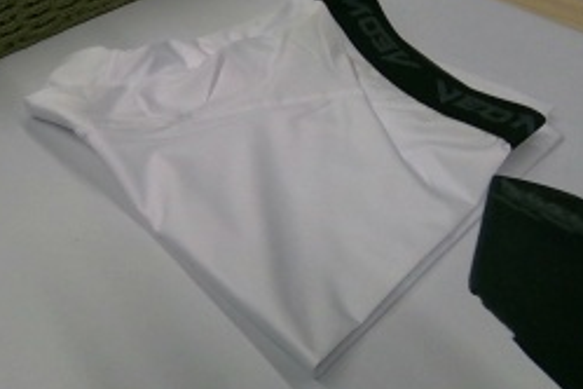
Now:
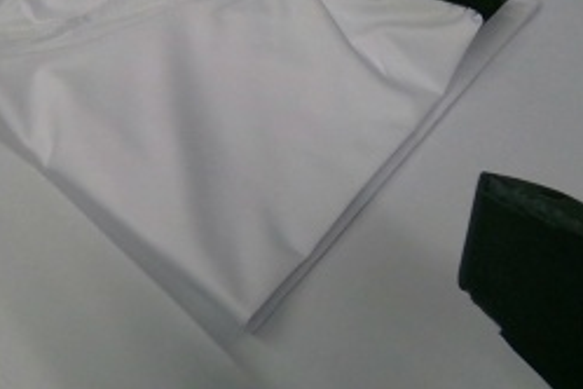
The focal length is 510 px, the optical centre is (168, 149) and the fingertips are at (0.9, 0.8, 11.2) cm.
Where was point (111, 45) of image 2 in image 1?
[209, 139]
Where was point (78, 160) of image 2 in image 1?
[183, 229]
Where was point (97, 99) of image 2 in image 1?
[198, 182]
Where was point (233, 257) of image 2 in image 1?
[303, 317]
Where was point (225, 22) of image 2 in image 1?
[301, 129]
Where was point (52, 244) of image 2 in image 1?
[160, 293]
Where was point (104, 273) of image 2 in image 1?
[199, 320]
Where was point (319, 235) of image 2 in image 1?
[372, 307]
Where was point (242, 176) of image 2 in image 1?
[311, 254]
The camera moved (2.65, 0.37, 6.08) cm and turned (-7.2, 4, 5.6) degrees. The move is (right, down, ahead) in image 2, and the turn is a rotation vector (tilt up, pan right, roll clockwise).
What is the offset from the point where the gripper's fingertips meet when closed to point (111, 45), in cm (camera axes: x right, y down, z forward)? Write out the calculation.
Same point in image 1: (209, 139)
Lens distortion: small
With the camera's turn undone = (209, 139) rotated by (7.2, -4, -5.6) degrees = (169, 72)
Disparity in x = 169 - 111 = 58 px
Pixels from centre = 169 - 168 = 1 px
Depth = (focal length × move right - pixels from centre × move ahead) / disparity = (510 × 2.65 - 1 × 6.08) / 58 = (1351.5 - 6.08) / 58 = 1345.42 / 58 = 23.2 cm
Right of the camera = (x - centre x) × depth / focal length = (111 - 168) × 23.2 / 510 = -2.6 cm
Down from the camera = (y - centre y) × depth / focal length = (45 - 149) × 23.2 / 510 = -4.7 cm
From the fingertips = (right, down, depth) - fingertips = (-2.6, -4.7, 23.2) - (0.9, 0.8, 11.2) = (-3.5, -5.5, 12.0) cm
Would closing now pinch that exact spot? no
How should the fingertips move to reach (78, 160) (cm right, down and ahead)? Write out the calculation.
Same point in image 1: (183, 229)
Lens distortion: small
With the camera's turn undone = (183, 229) rotated by (7.2, -4, -5.6) degrees = (152, 164)
Disparity in x = 152 - 78 = 74 px
Pixels from centre = 152 - 168 = -16 px
Depth = (focal length × move right - pixels from centre × move ahead) / disparity = (510 × 2.65 - (-16) × 6.08) / 74 = (1351.5 - (-97.28)) / 74 = 1448.78 / 74 = 19.6 cm
Right of the camera = (x - centre x) × depth / focal length = (78 - 168) × 19.6 / 510 = -3.5 cm
Down from the camera = (y - centre y) × depth / focal length = (160 - 149) × 19.6 / 510 = 0.4 cm
From the fingertips = (right, down, depth) - fingertips = (-3.5, 0.4, 19.6) - (0.9, 0.8, 11.2) = (-4.4, -0.4, 8.4) cm
Would closing now pinch that exact spot? no
